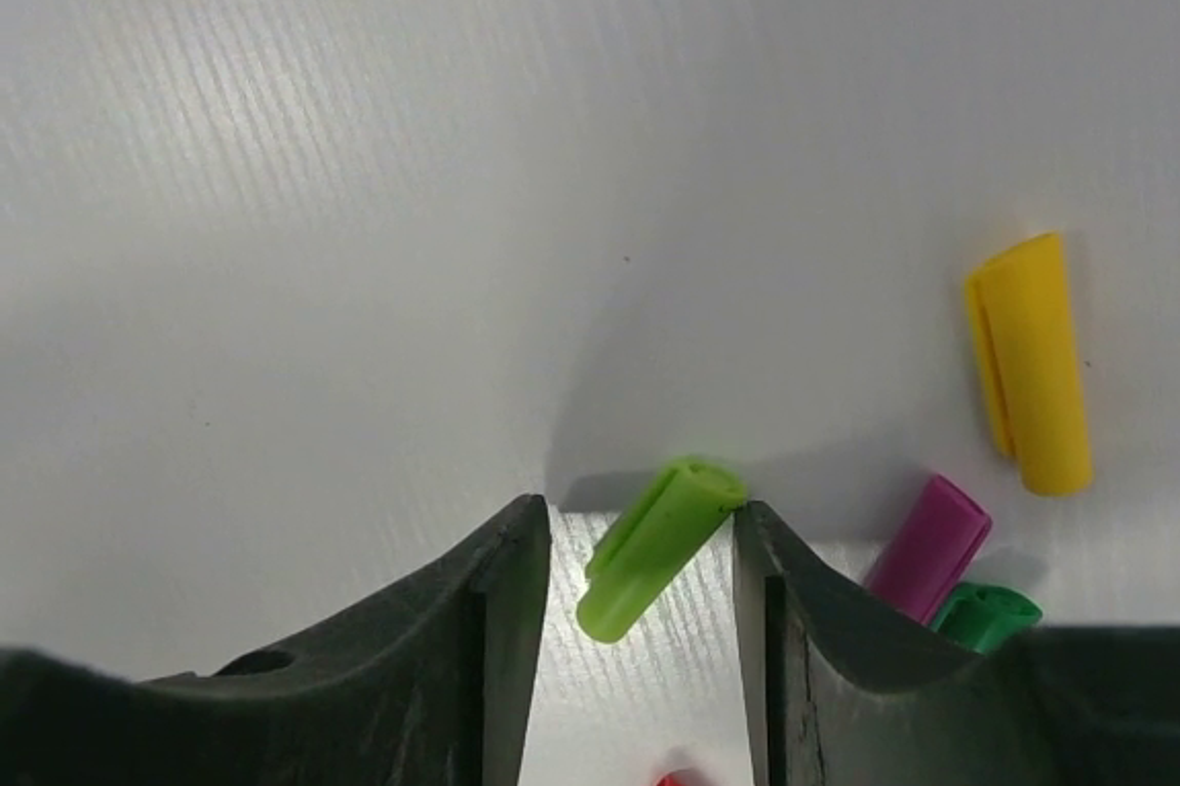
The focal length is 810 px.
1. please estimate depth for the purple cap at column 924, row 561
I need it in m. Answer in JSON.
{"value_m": 0.139}
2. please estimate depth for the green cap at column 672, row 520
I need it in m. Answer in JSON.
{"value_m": 0.146}
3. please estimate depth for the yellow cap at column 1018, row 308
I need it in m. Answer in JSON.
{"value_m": 0.122}
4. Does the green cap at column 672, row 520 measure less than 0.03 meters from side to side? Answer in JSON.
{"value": true}
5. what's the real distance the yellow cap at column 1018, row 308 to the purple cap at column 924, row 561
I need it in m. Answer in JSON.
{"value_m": 0.046}
